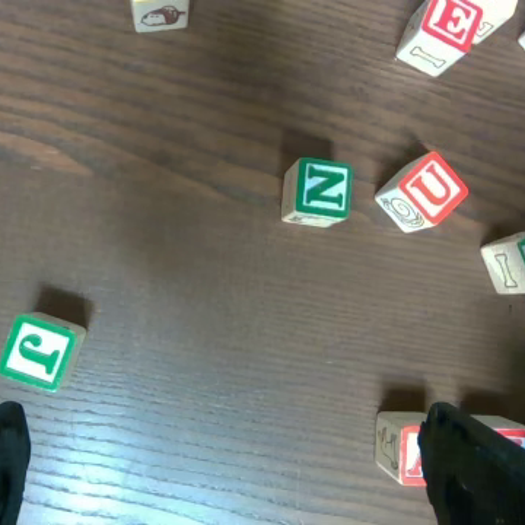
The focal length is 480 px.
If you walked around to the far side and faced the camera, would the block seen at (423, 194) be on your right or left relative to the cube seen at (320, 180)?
left
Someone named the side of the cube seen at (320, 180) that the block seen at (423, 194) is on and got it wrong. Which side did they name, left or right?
left
